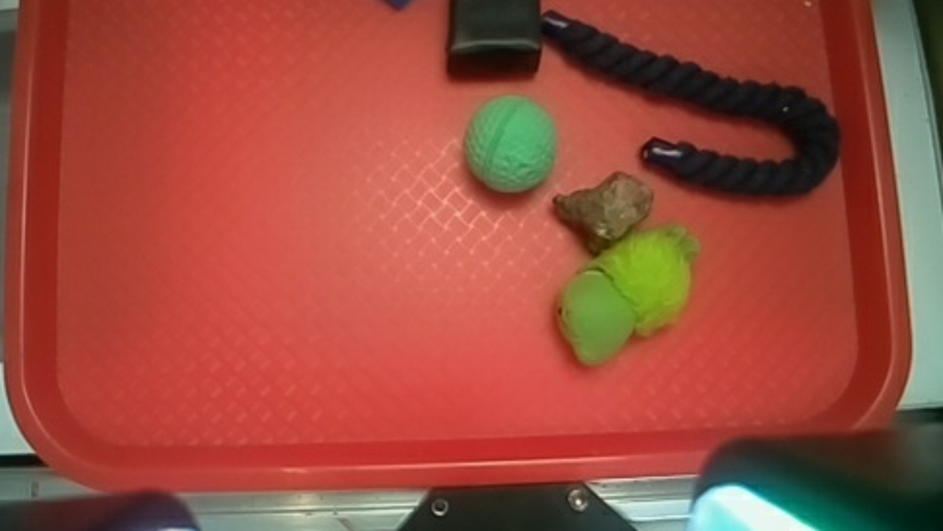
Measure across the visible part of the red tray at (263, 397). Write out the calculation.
Actual span ≈ 42.1 cm
Edges: (13, 175), (889, 158)
Span in the image = sqrt((889 - 13)^2 + (175 - 158)^2) = 876 px
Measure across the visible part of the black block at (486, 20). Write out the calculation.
Actual span ≈ 4.2 cm
Edges: (450, 20), (539, 20)
Span in the image = 539 - 450 = 89 px
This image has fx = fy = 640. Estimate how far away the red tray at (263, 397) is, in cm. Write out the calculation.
Depth = focal length * actual span / span in the image = 640 * 42.1 / 876 = 30.8 cm
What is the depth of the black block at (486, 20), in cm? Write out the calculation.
Depth = focal length * actual span / span in the image = 640 * 4.2 / 89 = 30.2 cm
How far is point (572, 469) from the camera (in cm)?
28.1
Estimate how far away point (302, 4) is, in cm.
31.8
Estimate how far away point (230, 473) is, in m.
0.282
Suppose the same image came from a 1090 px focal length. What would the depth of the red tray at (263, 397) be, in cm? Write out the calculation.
Depth = focal length * actual span / span in the image = 1090 * 42.1 / 876 = 52.4 cm
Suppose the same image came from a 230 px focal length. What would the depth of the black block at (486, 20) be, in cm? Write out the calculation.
Depth = focal length * actual span / span in the image = 230 * 4.2 / 89 = 10.9 cm
